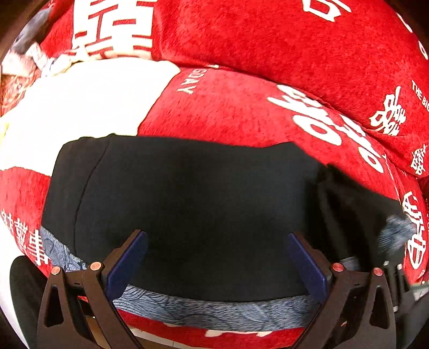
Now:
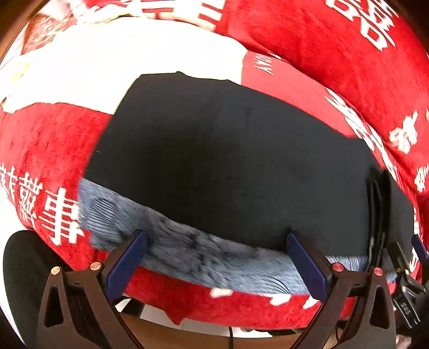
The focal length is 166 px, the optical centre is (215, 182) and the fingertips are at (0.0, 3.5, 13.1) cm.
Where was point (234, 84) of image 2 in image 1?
[116, 138]
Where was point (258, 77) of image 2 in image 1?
[170, 105]
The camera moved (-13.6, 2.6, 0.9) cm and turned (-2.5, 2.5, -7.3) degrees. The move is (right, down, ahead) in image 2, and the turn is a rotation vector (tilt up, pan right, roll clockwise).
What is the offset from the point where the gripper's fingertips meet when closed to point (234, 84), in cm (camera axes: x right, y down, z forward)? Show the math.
In image 1: (116, 138)
Lens distortion: too large to triangulate
Depth ≈ 15.0 cm
Right of the camera ≈ 2.0 cm
Down from the camera ≈ -10.1 cm
Offset = (right, down, depth) - fingertips = (2.0, -10.1, 15.0) - (0.0, 3.5, 13.1) = (2.0, -13.6, 1.9) cm
Is that point where the fingertips would close? no
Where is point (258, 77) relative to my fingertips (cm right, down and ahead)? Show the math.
In image 1: (170, 105)
Lens distortion: too large to triangulate
Depth ≈ 22.3 cm
Right of the camera ≈ 7.0 cm
Down from the camera ≈ -16.8 cm
Offset = (right, down, depth) - fingertips = (7.0, -16.8, 22.3) - (0.0, 3.5, 13.1) = (7.0, -20.3, 9.2) cm
Is that point where the fingertips would close? no
